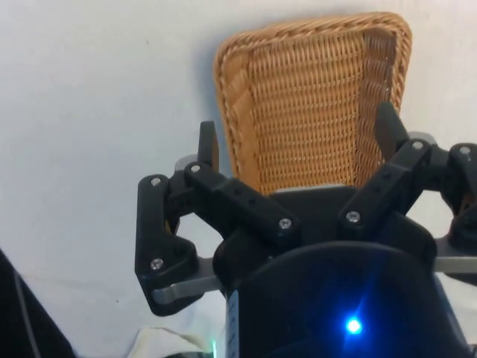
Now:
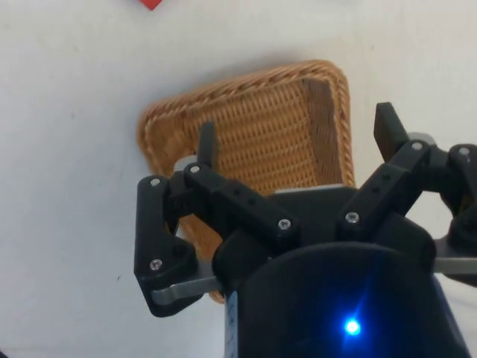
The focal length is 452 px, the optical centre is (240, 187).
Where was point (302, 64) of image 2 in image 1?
[375, 14]
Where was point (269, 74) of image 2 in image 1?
[346, 19]
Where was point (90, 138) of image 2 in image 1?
[158, 67]
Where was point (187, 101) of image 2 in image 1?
[267, 35]
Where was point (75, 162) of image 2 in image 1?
[139, 90]
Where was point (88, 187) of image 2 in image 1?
[145, 117]
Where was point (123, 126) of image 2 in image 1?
[191, 60]
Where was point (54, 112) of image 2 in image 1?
[131, 37]
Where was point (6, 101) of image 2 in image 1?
[89, 20]
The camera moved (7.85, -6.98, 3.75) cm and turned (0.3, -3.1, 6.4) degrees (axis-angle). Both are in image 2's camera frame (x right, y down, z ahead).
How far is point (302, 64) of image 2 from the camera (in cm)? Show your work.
In image 1: (375, 14)
Lens distortion: small
Corrected for the turn = (375, 14) rotated by (-0.3, 3.1, -6.4) degrees = (381, -2)
Parallax in x = 381 − 302 = 79 px
Pixels from centre = 381 − 240 = 141 px
Depth = (focal length × move right − pixels from centre × move ahead) ÷ parallax = (452 × 7.85 − 141 × 3.75) ÷ 79 = (3548.2 − 528.75) ÷ 79 = 3019.45 ÷ 79 = 38.2 cm
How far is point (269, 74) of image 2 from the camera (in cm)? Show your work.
In image 1: (346, 19)
Lens distortion: small
Corrected for the turn = (346, 19) rotated by (-0.3, 3.1, -6.4) degrees = (352, 7)
Parallax in x = 352 − 269 = 83 px
Pixels from centre = 352 − 240 = 112 px
Depth = (focal length × move right − pixels from centre × move ahead) ÷ parallax = (452 × 7.85 − 112 × 3.75) ÷ 83 = (3548.2 − 420) ÷ 83 = 3128.2 ÷ 83 = 37.7 cm
